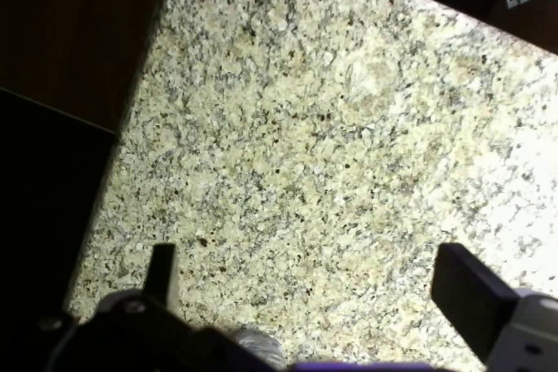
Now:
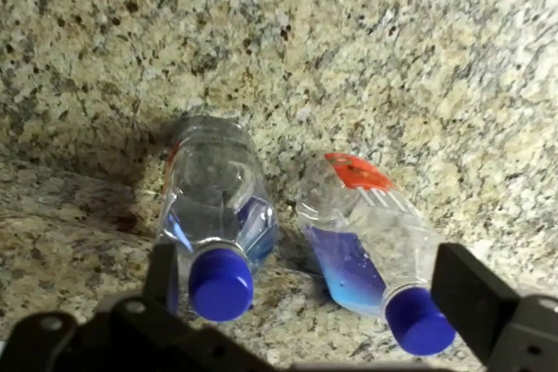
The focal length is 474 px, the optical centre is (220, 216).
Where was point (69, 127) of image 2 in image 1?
hidden
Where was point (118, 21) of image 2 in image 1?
[213, 275]
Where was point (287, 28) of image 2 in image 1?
[310, 290]
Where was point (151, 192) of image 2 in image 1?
hidden
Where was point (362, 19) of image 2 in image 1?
[354, 290]
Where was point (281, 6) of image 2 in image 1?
[307, 279]
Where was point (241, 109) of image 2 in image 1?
[278, 327]
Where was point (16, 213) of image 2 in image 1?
out of view
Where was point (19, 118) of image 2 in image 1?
hidden
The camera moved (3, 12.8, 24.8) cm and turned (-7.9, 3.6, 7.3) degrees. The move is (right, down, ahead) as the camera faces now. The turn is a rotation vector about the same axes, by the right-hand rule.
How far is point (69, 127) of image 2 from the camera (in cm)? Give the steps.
Match in image 1: hidden, so can't triangulate
Depth ≈ 35.8 cm
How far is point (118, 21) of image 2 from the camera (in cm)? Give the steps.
Match in image 1: (213, 275)
Lens distortion: small
With the camera's turn undone = (213, 275) rotated by (7.9, -3.6, -7.3) degrees = (187, 212)
Parallax in y = 212 - 21 = 191 px
Pixels from centre = 212 - 216 = -4 px
Depth = (focal length · move down - pixels from centre · move ahead) / parallax = (474 · 12.8 - (-4) · 24.8) / 191 = (6067.2 - (-99.2)) / 191 = 6166.4 / 191 = 32.3 cm
